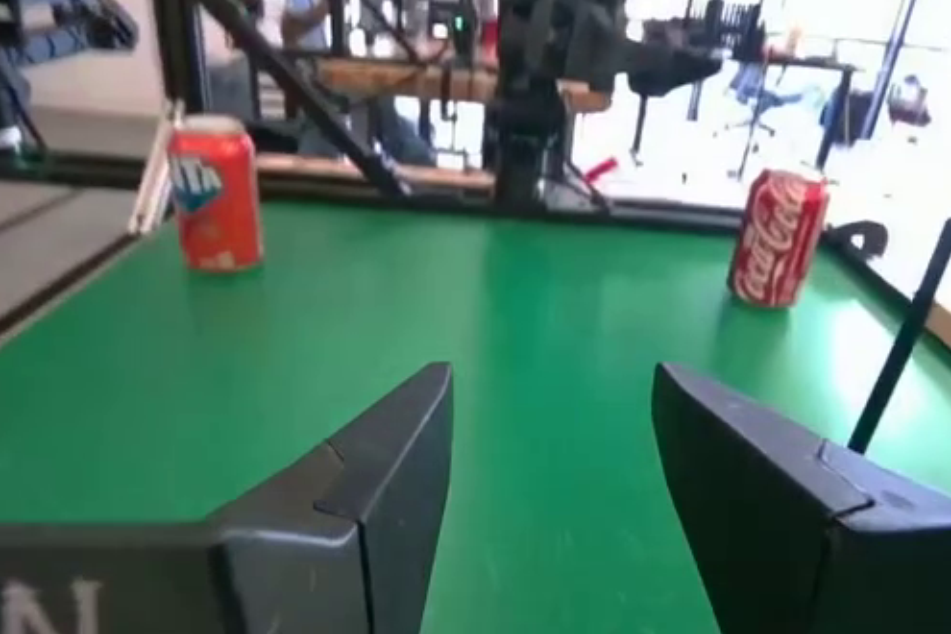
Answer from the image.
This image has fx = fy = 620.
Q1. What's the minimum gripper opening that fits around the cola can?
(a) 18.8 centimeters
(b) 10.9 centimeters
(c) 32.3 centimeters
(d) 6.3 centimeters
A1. d

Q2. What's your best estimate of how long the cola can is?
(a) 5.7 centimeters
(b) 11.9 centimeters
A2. b

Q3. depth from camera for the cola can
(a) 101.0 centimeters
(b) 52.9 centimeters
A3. b

